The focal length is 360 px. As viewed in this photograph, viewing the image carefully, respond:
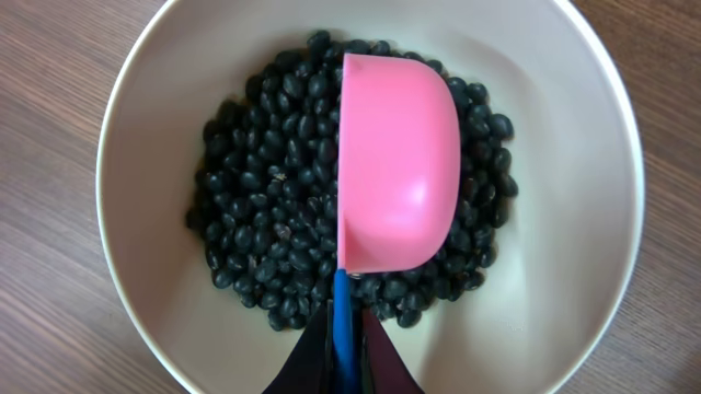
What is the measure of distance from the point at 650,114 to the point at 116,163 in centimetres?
24.9

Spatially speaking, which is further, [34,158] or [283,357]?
[34,158]

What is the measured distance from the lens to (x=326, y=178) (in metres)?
0.158

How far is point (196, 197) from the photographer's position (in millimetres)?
159

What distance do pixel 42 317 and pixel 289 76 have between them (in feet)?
0.869

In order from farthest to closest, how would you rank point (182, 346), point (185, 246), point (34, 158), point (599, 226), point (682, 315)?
point (34, 158) > point (682, 315) > point (185, 246) > point (182, 346) > point (599, 226)

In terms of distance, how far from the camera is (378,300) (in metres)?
0.163

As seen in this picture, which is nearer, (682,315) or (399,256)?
(399,256)

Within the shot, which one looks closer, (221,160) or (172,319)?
(172,319)

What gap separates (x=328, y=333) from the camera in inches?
3.05

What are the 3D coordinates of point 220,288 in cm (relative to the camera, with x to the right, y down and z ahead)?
(-5.6, 4.1, 15.7)

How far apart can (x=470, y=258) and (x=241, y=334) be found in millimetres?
104

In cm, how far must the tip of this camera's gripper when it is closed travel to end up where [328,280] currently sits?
6.8

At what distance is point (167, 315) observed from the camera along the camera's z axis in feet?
0.433

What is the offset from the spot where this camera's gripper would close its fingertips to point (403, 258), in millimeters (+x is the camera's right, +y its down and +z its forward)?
(18, -15, 18)

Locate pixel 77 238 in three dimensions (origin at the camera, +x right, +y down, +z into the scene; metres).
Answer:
(-0.188, 0.029, 0.245)

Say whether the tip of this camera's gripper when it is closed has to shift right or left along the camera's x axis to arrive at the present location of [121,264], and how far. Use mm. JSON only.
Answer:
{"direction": "left", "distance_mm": 79}

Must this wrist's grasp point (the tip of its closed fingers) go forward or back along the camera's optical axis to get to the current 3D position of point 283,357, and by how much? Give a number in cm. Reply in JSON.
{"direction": "forward", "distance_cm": 5.7}

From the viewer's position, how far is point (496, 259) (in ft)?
0.515

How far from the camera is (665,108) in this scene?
183 mm

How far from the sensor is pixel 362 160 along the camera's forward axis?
10.5 cm

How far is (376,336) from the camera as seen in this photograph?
7.5 centimetres

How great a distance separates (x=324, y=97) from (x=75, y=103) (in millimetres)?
192

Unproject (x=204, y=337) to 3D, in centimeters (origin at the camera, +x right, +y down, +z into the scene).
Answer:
(-5.6, 5.5, 13.8)

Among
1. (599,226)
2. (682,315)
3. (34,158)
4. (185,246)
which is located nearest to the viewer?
(599,226)

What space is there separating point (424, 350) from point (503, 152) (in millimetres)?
91

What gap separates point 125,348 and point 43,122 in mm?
166
